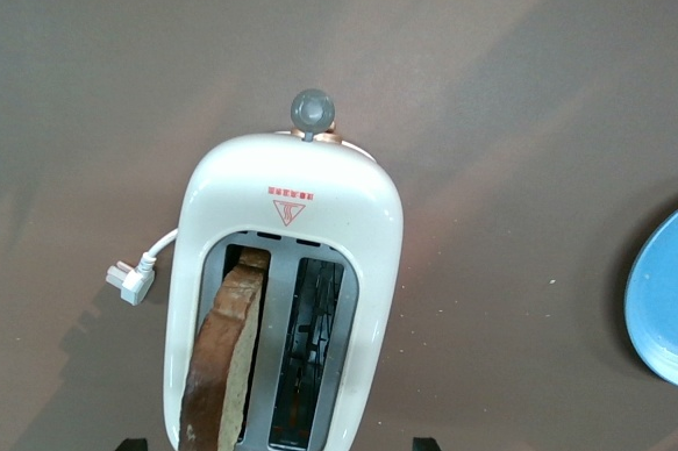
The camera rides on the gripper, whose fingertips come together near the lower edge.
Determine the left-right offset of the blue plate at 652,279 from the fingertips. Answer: It's 0.317 m to the right.
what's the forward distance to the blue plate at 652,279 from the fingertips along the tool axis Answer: Around 0.241 m to go.
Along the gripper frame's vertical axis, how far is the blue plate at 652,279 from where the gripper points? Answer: You'd move 0.040 m up.
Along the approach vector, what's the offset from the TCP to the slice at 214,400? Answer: Around 0.033 m forward.
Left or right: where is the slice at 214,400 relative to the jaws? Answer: Hmm, left.
